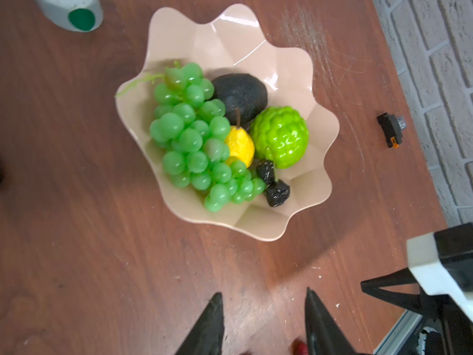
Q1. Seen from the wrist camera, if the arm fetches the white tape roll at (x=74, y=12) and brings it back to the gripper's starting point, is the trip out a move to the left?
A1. Yes.

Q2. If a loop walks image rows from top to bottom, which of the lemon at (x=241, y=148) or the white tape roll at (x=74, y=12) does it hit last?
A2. The lemon.

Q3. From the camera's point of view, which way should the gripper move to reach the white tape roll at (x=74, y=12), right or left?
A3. Left.

